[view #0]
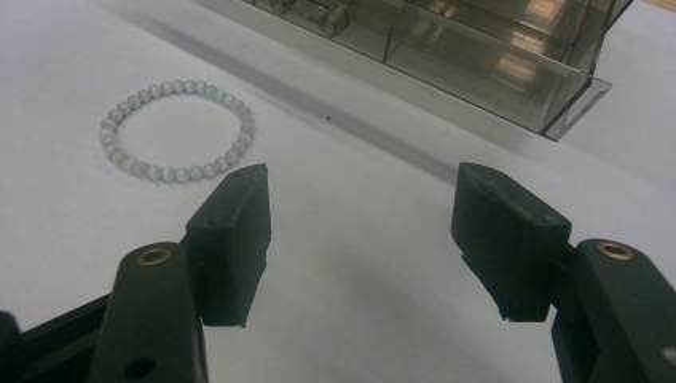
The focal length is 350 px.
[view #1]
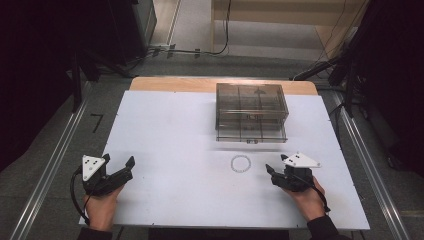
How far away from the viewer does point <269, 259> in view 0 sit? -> Close to 13.5cm.
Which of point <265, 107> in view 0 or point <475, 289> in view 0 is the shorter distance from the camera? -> point <475, 289> in view 0
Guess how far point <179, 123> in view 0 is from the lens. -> It's roughly 16.6cm from the lens.
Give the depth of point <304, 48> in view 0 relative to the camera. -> Around 20.6cm.
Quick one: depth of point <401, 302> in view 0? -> Somewhere near 13.1cm.
